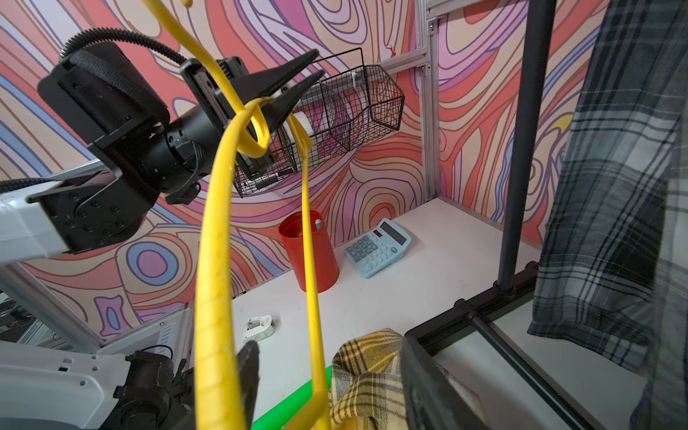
**Question:** Find the depth of pixel <144, 295>.
**Answer:** around 60.7cm

**Question:** Find the depth of pixel <138, 139>.
**Answer:** around 22.8cm

**Question:** Find the depth of pixel <116, 266>.
**Answer:** around 56.0cm

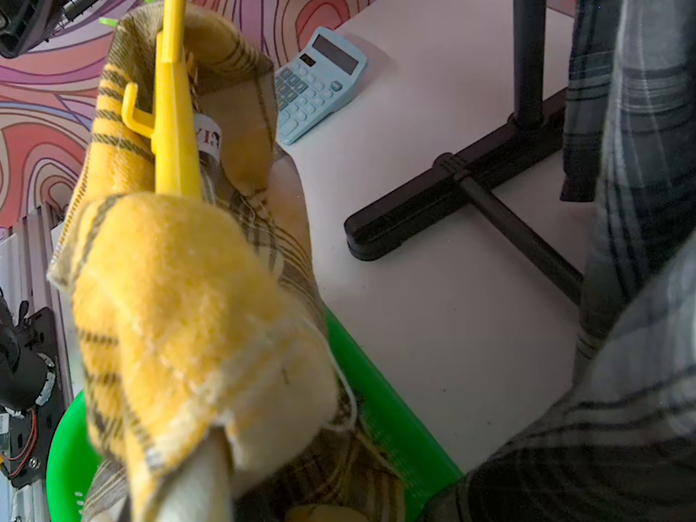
**Question:** Find the depth of pixel <686, 455>.
**Answer:** around 14.2cm

**Question:** Find the depth of pixel <558, 167>.
**Answer:** around 53.9cm

**Question:** Find the depth of pixel <87, 350>.
**Answer:** around 8.1cm

